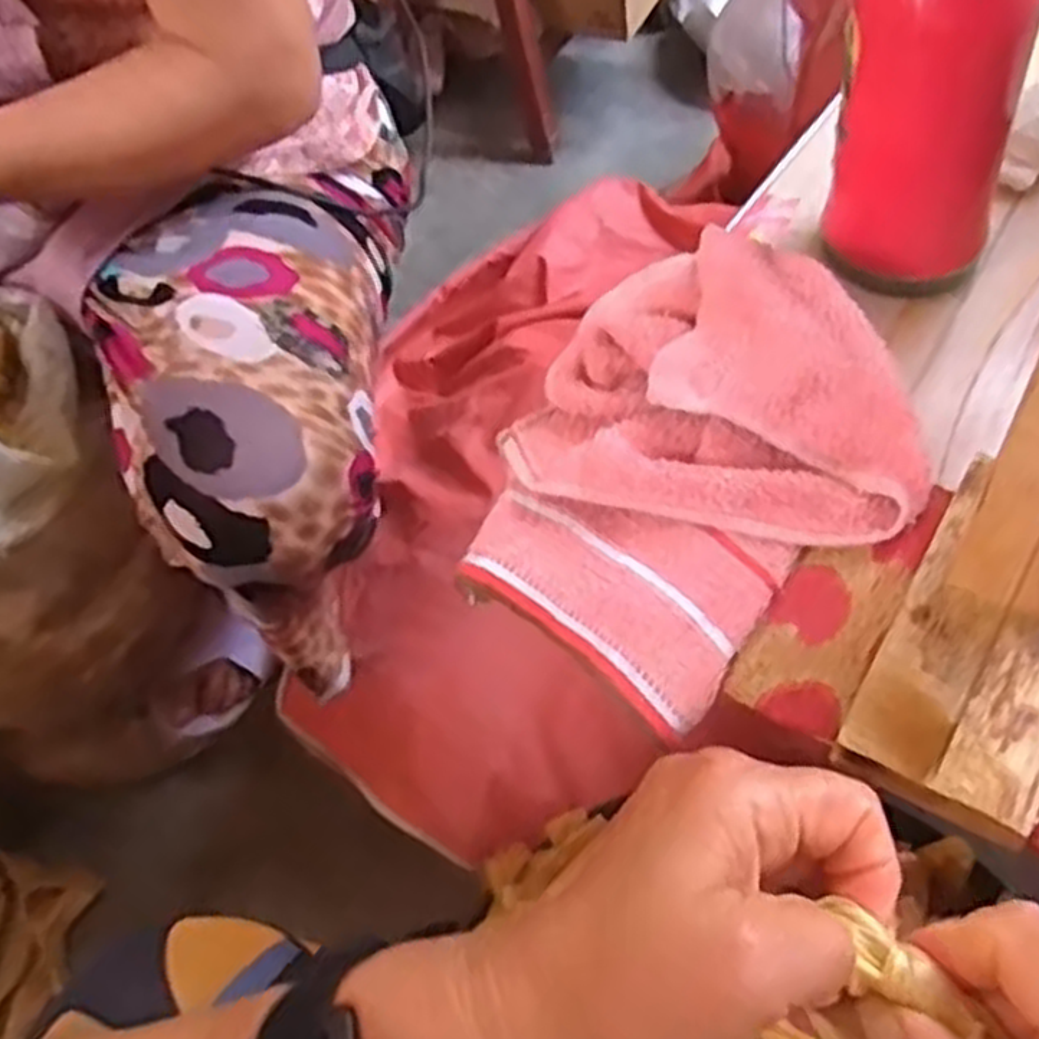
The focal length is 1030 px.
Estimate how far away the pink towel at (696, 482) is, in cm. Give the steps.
Opposite edges: (841, 284), (518, 608)
Actual size ≈ 19.8 cm
Size in the image = √((841 − 518)² + (608 − 284)²) = 457 px
Depth = focal length × actual size / size in the image = 1030 × 19.8 / 457 = 44.6 cm
